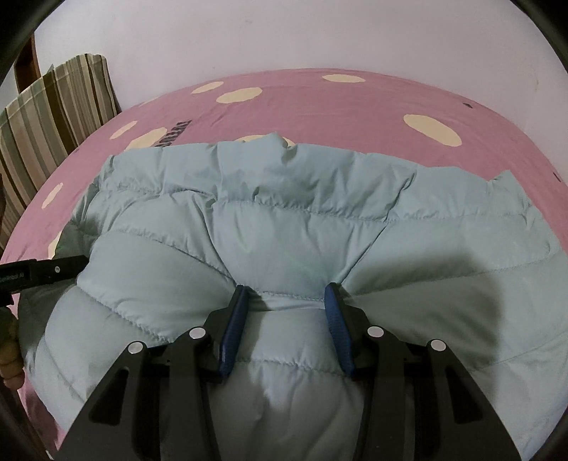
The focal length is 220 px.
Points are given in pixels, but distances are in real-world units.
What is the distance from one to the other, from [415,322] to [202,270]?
112mm

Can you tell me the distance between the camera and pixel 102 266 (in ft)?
0.367

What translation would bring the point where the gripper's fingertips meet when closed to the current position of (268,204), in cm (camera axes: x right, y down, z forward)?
(-1.3, -5.8, 0.3)

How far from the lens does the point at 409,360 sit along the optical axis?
2.20 inches

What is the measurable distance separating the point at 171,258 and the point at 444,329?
0.151 metres

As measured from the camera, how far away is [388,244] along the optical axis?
0.380 ft

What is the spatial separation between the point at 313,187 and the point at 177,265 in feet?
0.306

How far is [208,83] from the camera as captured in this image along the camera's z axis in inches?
21.82

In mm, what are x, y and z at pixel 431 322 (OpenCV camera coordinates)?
(69, 41, 83)

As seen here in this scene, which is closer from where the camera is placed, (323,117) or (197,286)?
(197,286)

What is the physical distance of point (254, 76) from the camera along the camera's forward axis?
0.498 metres

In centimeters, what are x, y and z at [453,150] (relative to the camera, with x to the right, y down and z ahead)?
(22.2, -11.8, 21.2)

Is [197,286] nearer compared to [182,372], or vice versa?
[182,372]

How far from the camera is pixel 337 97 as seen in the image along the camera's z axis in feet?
1.050

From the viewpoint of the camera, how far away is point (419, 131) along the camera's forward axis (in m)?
0.237

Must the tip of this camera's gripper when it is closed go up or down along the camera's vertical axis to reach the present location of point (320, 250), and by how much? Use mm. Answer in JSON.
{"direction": "up", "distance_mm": 30}

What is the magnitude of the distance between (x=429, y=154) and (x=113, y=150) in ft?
1.882

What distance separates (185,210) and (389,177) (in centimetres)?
14.1

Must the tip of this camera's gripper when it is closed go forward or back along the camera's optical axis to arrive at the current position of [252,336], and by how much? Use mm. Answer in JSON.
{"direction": "back", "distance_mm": 42}

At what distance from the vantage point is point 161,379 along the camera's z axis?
54mm

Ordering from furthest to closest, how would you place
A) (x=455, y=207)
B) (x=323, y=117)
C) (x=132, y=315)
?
(x=323, y=117) → (x=455, y=207) → (x=132, y=315)

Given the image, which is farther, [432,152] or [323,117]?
[323,117]

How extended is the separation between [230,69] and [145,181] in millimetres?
694

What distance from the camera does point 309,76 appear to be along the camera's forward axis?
1.426ft

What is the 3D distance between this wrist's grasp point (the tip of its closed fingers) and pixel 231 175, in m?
0.095

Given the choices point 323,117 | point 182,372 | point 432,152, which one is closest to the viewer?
point 182,372

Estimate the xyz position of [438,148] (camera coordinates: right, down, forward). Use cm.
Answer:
(19.4, -11.6, 21.3)
